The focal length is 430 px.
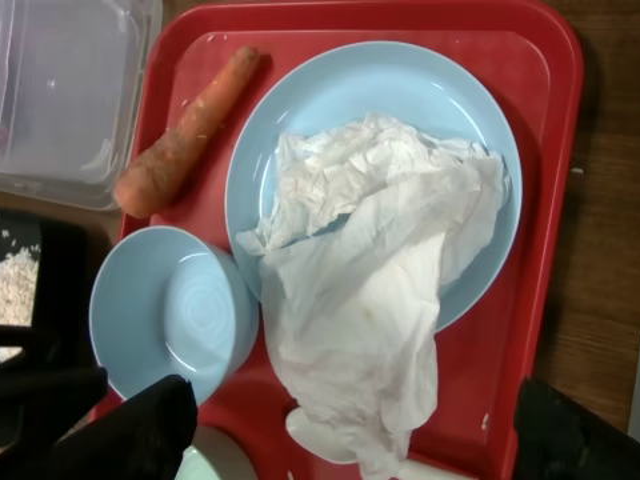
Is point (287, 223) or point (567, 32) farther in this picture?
point (287, 223)

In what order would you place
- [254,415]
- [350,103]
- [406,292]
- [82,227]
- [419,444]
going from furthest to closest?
1. [82,227]
2. [254,415]
3. [350,103]
4. [419,444]
5. [406,292]

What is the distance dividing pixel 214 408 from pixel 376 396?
0.14 m

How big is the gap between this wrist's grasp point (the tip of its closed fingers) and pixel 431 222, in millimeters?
130

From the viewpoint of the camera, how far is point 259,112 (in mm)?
288

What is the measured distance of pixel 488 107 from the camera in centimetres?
23.0

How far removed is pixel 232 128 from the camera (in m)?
0.32

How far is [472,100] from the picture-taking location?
23.7cm

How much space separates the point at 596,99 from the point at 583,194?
2.10 inches

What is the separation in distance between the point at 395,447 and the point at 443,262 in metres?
0.11

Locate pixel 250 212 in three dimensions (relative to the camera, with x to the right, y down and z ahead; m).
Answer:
(-0.046, -0.018, 0.297)

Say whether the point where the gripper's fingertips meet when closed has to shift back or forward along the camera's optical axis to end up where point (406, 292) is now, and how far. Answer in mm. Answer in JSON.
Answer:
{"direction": "forward", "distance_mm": 115}

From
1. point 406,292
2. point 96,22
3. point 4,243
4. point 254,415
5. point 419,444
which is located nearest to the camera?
point 406,292

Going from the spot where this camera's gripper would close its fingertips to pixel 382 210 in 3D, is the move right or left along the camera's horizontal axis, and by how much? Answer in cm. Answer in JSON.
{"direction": "right", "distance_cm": 2.8}

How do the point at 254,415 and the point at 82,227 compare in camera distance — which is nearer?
the point at 254,415

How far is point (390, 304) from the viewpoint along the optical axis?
21.5 centimetres

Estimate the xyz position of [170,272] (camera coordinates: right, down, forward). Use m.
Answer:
(-0.110, 0.024, 0.329)

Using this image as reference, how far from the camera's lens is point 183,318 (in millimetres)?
328

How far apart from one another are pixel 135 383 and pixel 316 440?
0.13 metres

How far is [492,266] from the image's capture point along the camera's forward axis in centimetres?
22.4

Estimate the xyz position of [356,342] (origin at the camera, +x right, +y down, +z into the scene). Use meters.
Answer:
(0.020, 0.055, 0.233)

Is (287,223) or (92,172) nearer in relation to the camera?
(287,223)

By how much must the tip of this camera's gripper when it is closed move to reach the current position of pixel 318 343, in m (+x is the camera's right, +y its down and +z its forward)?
(-0.007, 0.024, 0.153)

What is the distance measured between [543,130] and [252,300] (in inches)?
8.02

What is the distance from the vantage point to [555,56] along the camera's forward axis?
0.752 ft

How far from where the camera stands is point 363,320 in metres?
0.23

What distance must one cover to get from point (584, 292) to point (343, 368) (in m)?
0.14
